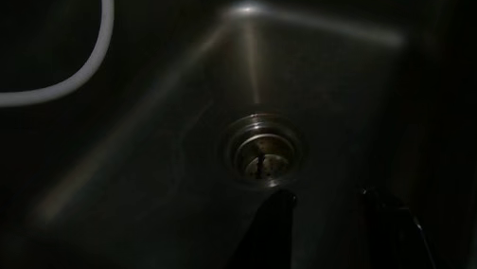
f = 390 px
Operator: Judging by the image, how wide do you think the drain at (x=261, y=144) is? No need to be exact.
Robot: Around 9 cm.
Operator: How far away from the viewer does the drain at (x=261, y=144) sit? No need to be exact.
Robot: Around 43 cm.
